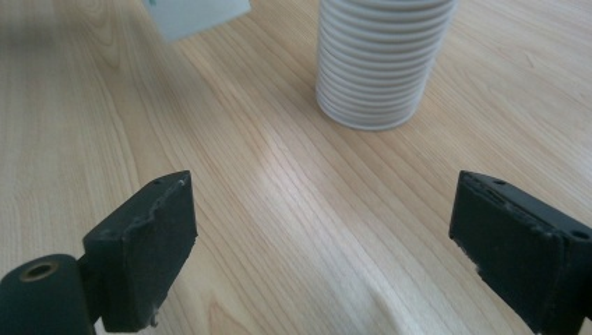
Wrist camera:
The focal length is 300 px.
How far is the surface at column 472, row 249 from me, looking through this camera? 7.9 centimetres
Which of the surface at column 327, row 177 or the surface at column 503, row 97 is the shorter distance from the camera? The surface at column 327, row 177
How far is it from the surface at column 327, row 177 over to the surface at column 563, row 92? 19.1 centimetres
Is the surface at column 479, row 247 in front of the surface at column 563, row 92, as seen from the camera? Yep
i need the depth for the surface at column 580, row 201 16.6 centimetres
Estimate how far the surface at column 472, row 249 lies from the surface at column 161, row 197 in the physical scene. 8.0 centimetres
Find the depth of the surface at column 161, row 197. 7.3 centimetres
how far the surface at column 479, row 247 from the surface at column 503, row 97 19.0 centimetres
